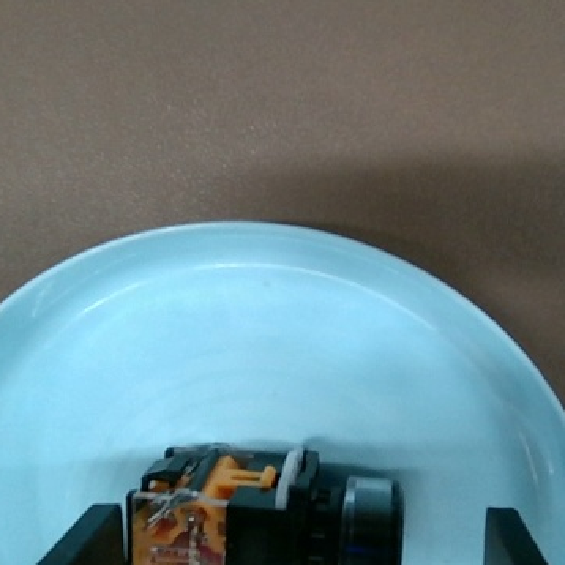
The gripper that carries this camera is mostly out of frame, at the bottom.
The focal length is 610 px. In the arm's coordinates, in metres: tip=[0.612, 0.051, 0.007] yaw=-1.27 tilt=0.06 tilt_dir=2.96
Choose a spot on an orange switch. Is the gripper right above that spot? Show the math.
Orange switch: pixel (264, 538)
Going straight down, the gripper lands at: (304, 541)
Error right in the picture ≈ -0.008 m
Error up in the picture ≈ 0.012 m
Picture right, in the arm's axes = (cos(yaw), sin(yaw)) = (cos(-1.27), sin(-1.27)) = (0.296, -0.955)
Picture up, in the arm's axes = (-sin(yaw), cos(yaw)) = (0.955, 0.296)
Move = error right × picture right + error up × picture up = -0.008 × (0.296, -0.955) + 0.012 × (0.955, 0.296) = (0.009, 0.011) m
Target = tip + move = (0.612, 0.051) + (0.009, 0.011) = (0.621, 0.062) m
Distance to move = √(0.009² + 0.011²) = 0.014 m
Lined up (within 0.02 m)? 0.014 < 0.02, so yes
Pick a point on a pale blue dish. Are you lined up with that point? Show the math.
Pale blue dish: pixel (22, 382)
Going straight down, the gripper lands at: (304, 541)
Error right in the picture ≈ -0.074 m
Error up in the picture ≈ 0.045 m
Picture right, in the arm's axes = (cos(yaw), sin(yaw)) = (cos(-1.27), sin(-1.27)) = (0.296, -0.955)
Picture up, in the arm's axes = (-sin(yaw), cos(yaw)) = (0.955, 0.296)
Move = error right × picture right + error up × picture up = -0.074 × (0.296, -0.955) + 0.045 × (0.955, 0.296) = (0.021, 0.084) m
Target = tip + move = (0.612, 0.051) + (0.021, 0.084) = (0.633, 0.135) m
Distance to move = √(0.021² + 0.084²) = 0.087 m
Lined up (within 0.02 m)? 0.087 ≥ 0.02, so no
